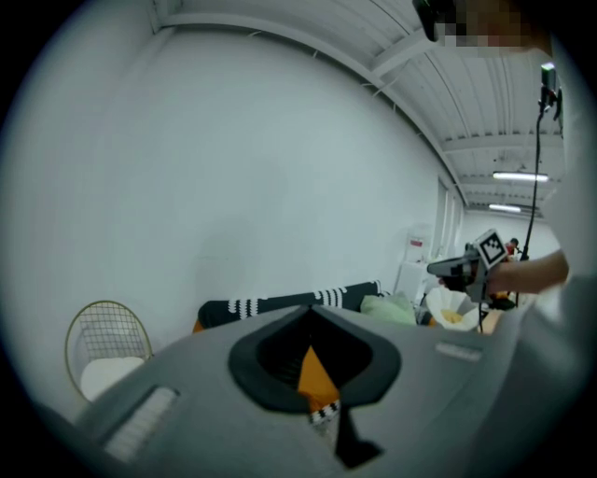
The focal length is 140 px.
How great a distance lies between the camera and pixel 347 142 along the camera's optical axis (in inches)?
40.47

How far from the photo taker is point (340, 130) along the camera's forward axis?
982mm

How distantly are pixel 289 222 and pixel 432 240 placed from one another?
1.76 m

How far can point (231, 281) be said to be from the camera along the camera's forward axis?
84.5 cm

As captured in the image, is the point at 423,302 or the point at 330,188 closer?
the point at 330,188

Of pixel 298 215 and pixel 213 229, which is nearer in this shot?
pixel 213 229

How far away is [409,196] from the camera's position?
150.1cm

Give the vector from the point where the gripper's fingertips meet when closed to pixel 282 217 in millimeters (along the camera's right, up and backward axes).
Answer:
(-150, 194, -810)

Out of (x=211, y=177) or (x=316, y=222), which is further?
(x=316, y=222)

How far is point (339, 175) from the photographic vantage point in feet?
3.43

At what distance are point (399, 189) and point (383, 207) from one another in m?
0.39

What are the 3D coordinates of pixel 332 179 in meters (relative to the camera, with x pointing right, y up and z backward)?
(0.224, 0.453, -1.029)

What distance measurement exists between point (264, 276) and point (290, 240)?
31.3 cm

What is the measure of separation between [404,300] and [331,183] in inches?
48.67

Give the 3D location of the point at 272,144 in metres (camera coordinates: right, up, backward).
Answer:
(-0.200, 0.615, -0.808)

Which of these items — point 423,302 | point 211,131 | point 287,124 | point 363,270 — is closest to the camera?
point 211,131

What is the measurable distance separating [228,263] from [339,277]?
909 mm

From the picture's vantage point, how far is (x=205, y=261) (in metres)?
0.76

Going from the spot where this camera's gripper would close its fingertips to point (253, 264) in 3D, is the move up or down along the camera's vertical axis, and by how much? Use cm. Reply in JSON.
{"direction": "down", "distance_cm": 12.2}

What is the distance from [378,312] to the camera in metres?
1.02

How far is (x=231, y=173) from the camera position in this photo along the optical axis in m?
0.74

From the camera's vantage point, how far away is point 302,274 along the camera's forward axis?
3.465ft

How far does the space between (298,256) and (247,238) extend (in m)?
0.38

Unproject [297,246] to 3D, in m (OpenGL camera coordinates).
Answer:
(-0.046, -0.062, -1.000)

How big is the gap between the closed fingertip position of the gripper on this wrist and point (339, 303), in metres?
1.21

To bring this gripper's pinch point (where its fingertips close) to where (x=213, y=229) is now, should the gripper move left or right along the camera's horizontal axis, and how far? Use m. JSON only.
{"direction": "left", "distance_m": 0.547}

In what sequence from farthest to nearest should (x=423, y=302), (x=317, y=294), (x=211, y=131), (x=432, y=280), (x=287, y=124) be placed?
(x=432, y=280) > (x=423, y=302) > (x=317, y=294) > (x=287, y=124) > (x=211, y=131)
